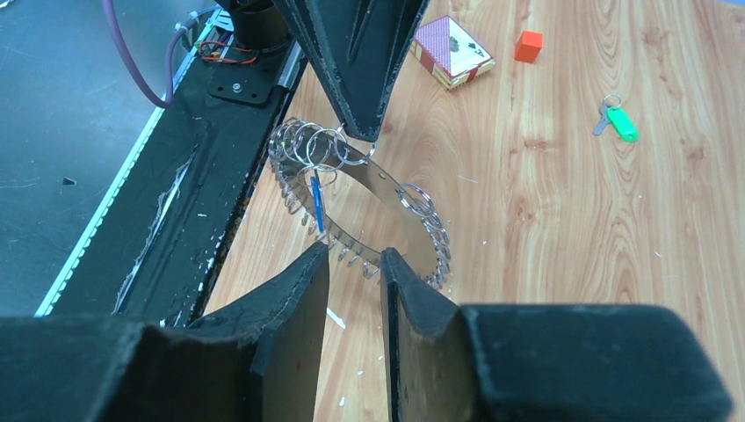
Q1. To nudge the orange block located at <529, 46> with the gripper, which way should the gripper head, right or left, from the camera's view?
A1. Right.

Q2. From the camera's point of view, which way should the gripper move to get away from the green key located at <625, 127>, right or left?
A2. Left.

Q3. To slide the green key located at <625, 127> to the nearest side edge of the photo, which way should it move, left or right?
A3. Right.

